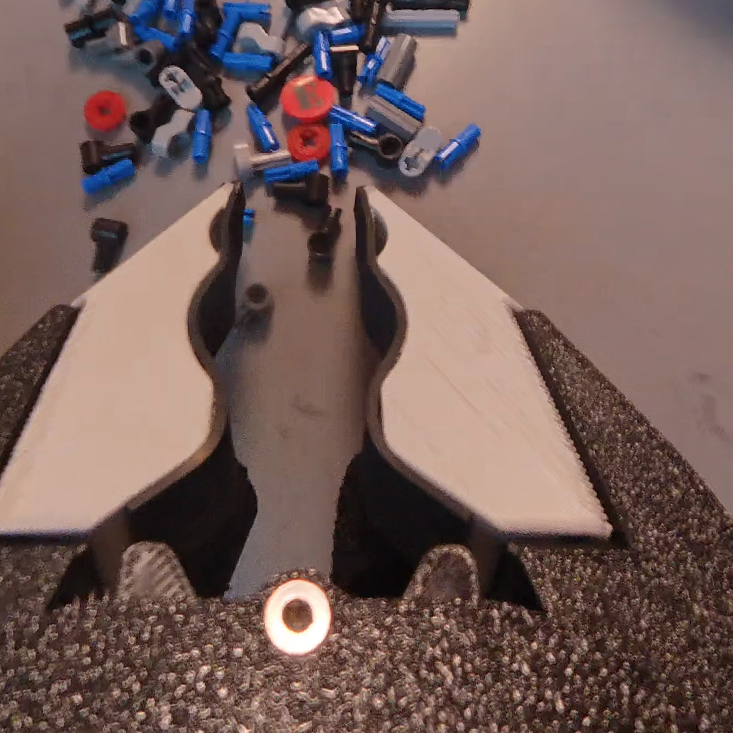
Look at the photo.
| the spot at [590, 247] z-depth | 0.161 m. |
| straight-line distance the spot at [43, 176] to the spot at [74, 257] | 0.028 m. |
| distance the spot at [637, 658] to the spot at [478, 248] | 0.115 m. |
| the spot at [50, 191] distance from lens | 0.156 m. |
| farther from lens, the spot at [637, 658] or the spot at [478, 248] | The spot at [478, 248]. |
